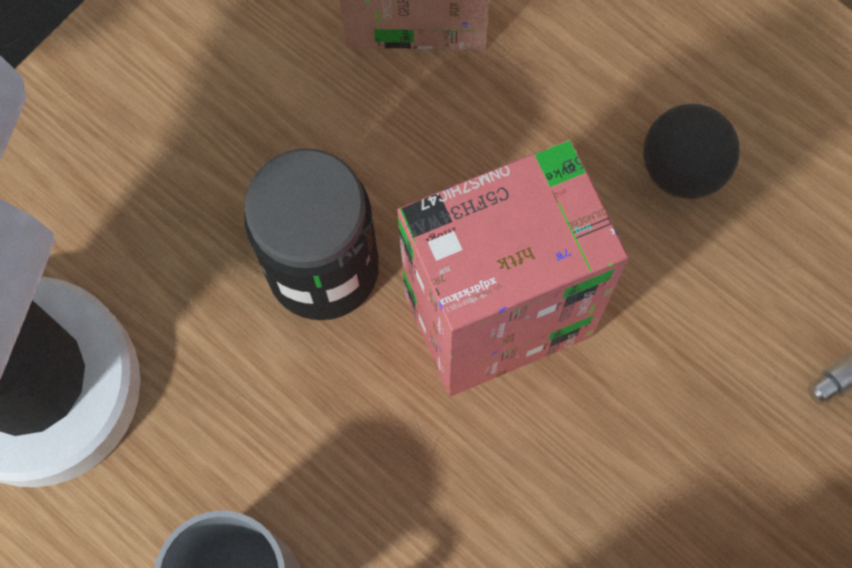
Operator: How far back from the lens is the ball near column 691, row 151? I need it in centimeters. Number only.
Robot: 78.3
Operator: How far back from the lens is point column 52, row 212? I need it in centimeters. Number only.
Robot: 83.4
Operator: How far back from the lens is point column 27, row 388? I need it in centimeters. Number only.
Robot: 69.0
